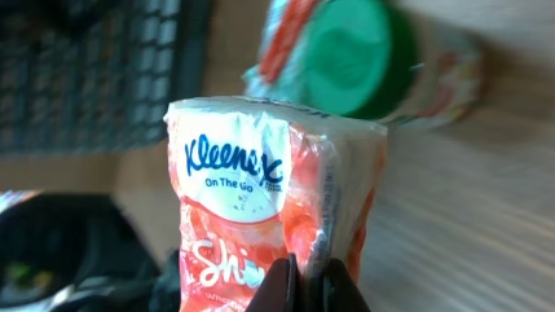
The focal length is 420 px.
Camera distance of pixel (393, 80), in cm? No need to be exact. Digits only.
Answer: 19
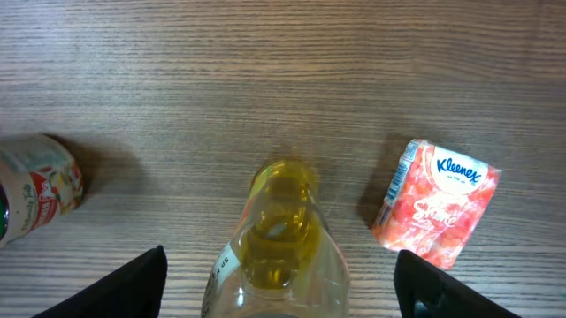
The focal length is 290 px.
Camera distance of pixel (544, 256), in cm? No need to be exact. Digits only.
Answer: 21
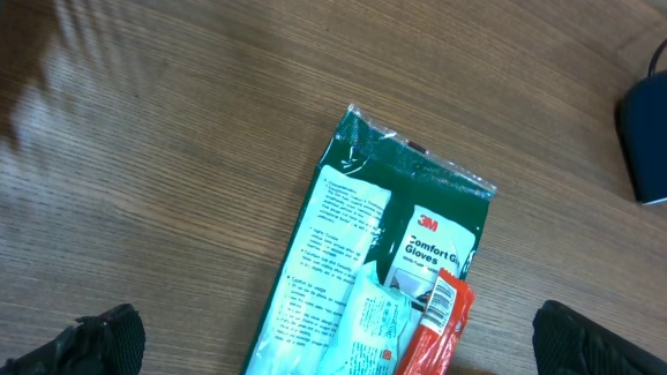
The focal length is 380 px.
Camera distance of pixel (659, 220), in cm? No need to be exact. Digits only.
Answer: 37
